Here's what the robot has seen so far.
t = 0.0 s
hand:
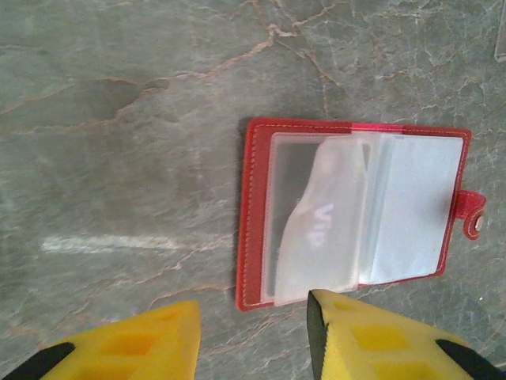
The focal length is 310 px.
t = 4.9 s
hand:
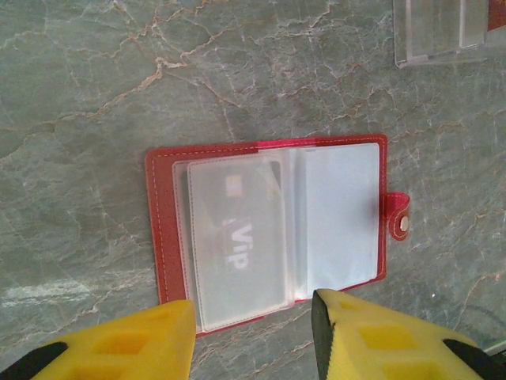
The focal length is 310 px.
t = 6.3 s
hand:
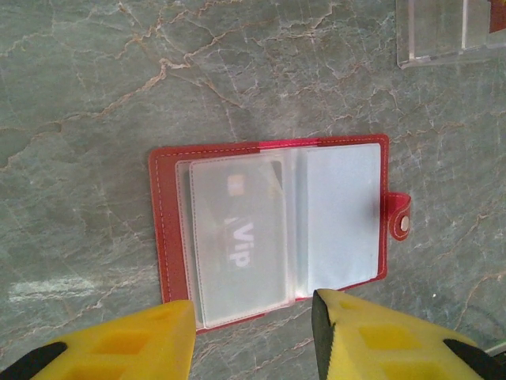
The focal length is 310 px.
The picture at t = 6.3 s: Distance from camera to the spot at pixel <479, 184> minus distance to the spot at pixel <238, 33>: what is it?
Something like 108mm.
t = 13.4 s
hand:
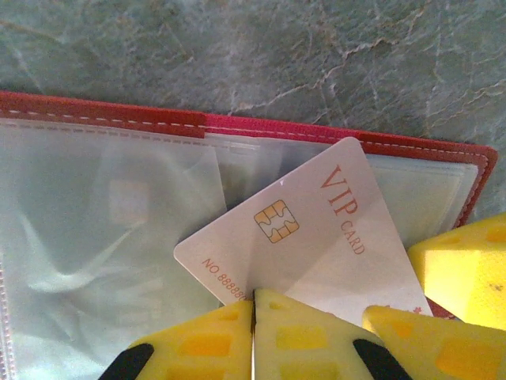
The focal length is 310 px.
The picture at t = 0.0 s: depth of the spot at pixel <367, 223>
182mm.
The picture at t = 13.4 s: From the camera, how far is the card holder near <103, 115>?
67mm.
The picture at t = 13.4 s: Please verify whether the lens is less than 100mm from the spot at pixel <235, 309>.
Yes
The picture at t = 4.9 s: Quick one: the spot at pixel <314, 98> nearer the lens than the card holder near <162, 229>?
No
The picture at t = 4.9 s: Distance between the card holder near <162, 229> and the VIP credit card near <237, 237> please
That's roughly 40mm.
